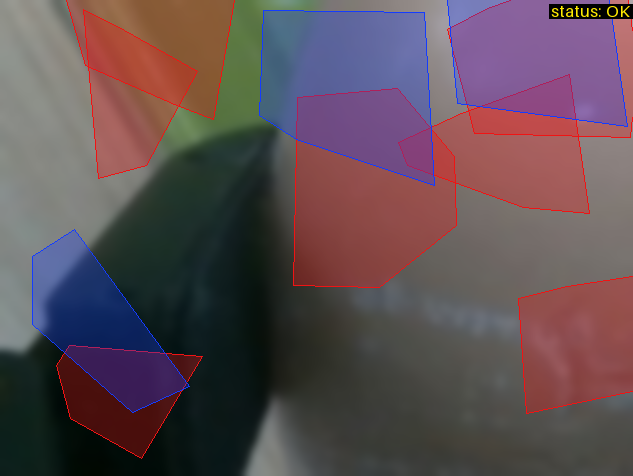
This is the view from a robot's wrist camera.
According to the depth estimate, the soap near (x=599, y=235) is 7.2 cm from the camera.
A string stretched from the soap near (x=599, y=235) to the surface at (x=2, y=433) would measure 4.3 cm.
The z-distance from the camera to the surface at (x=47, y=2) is 18.6 cm.
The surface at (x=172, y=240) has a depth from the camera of 7.8 cm.
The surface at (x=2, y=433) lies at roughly 6.8 cm from the camera.
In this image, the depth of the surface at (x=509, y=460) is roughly 8.0 cm.
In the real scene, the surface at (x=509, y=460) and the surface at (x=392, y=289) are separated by 1.7 cm, point to point.
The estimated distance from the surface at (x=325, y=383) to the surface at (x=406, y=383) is 0.9 cm.
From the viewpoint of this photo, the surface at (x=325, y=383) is 8.8 cm away.
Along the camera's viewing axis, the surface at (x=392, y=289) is 7.9 cm out.
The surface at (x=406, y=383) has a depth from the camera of 8.2 cm.
